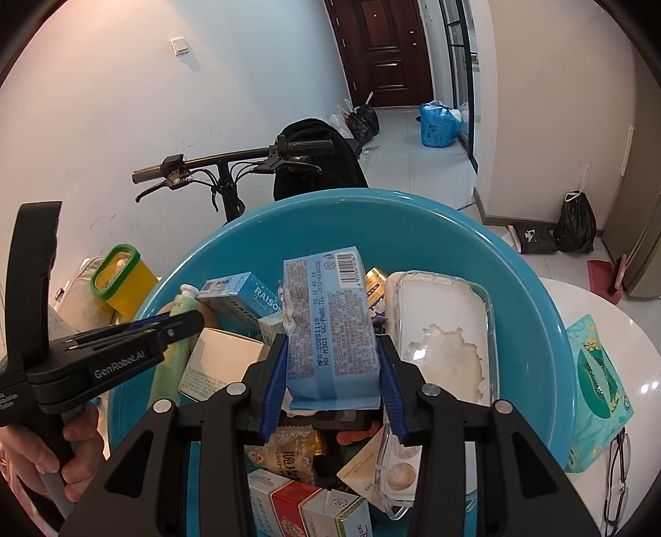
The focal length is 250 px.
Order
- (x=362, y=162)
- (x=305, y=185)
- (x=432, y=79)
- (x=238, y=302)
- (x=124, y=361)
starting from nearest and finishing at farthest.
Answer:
(x=124, y=361), (x=238, y=302), (x=305, y=185), (x=362, y=162), (x=432, y=79)

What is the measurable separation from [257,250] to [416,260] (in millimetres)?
156

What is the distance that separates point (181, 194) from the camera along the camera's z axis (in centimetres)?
82.4

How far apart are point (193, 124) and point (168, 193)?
0.328 meters

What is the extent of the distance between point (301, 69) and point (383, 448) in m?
2.344

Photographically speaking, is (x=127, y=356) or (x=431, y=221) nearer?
(x=127, y=356)

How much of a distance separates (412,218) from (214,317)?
20.6cm

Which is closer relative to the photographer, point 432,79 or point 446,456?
point 446,456

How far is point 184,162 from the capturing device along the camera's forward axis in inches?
18.25

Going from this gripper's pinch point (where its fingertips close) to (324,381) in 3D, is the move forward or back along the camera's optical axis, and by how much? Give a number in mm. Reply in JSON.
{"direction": "back", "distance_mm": 33}

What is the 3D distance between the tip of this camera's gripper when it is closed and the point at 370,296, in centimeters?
10.6

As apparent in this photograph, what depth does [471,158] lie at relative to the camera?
1.692 m

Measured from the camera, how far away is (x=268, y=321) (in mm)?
176

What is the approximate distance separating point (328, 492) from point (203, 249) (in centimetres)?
23.5

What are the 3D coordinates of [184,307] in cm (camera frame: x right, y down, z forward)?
(-11.5, 2.5, 17.8)

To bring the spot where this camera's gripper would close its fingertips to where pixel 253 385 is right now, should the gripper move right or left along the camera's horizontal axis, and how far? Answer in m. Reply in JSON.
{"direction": "left", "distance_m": 0.026}

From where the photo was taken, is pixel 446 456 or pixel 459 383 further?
pixel 459 383

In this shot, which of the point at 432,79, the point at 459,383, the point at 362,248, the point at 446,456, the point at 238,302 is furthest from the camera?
the point at 432,79

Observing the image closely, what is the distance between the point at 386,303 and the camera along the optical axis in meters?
0.166

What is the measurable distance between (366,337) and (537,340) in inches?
4.29

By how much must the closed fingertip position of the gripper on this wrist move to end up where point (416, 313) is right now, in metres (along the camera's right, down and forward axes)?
(0.056, -0.012, 0.029)

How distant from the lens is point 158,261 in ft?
2.457

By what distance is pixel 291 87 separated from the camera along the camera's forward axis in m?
1.477

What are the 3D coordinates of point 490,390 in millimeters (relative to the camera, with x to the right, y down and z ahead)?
(102, 72, 124)

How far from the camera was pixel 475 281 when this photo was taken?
6.55 inches

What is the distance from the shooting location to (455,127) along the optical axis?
1763 mm

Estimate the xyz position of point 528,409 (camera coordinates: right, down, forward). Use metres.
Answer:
(0.112, 0.075, 0.095)
